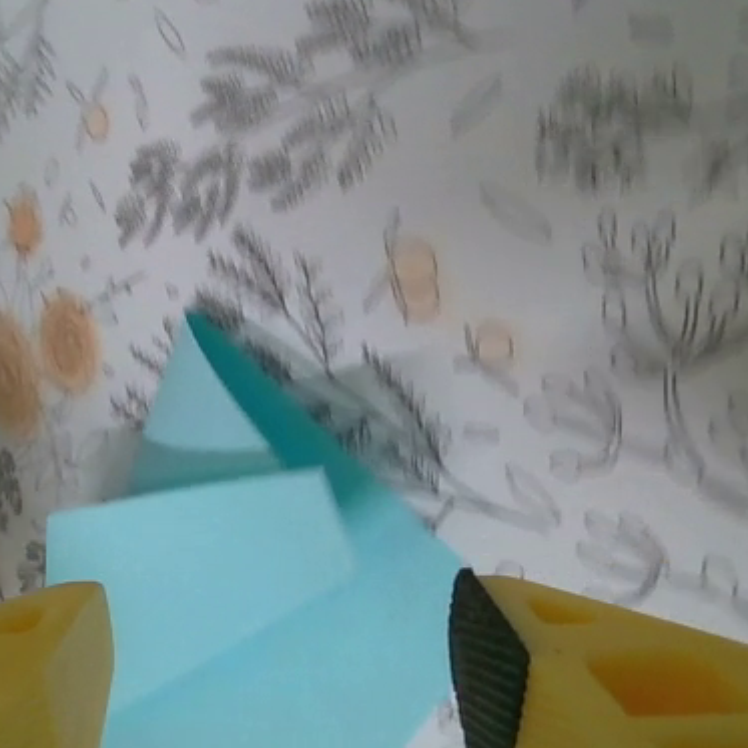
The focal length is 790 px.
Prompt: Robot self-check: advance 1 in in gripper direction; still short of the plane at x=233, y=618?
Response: yes

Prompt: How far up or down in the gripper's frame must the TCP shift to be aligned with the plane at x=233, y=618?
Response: Go 6.5 cm down.

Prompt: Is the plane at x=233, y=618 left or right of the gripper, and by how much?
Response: Best guess: 1.0 cm to the left.

